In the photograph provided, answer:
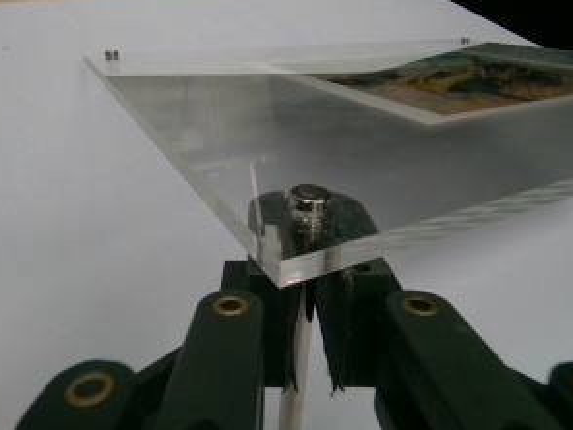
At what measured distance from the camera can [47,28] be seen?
269 mm

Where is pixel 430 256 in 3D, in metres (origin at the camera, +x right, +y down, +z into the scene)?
(0.068, 0.020, 0.203)

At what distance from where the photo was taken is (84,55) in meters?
0.255

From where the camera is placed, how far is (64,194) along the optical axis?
0.584ft

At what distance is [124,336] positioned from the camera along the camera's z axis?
0.142 m

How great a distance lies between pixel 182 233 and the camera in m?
0.179

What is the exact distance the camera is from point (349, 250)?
3.19 inches

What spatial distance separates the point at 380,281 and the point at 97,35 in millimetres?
278

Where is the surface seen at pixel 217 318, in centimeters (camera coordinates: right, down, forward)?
(-1.1, 1.7, 6.8)

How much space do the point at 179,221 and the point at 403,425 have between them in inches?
5.36

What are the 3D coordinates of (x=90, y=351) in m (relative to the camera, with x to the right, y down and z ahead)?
(-0.066, 0.046, 0.136)

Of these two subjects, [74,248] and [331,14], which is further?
[331,14]

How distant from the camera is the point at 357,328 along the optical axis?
0.077m

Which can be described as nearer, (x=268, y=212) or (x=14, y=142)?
(x=268, y=212)

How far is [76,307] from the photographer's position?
0.145 m

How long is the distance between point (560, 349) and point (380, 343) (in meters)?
0.150

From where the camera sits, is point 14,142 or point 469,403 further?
point 14,142

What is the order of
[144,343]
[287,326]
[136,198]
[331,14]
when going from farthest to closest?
[331,14] > [136,198] > [144,343] > [287,326]

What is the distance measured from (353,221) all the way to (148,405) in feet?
0.165

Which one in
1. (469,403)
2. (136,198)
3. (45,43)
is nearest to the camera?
(469,403)

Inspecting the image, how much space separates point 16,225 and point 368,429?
15.3 centimetres

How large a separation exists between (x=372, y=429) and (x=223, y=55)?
247 millimetres

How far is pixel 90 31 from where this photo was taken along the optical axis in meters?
0.276
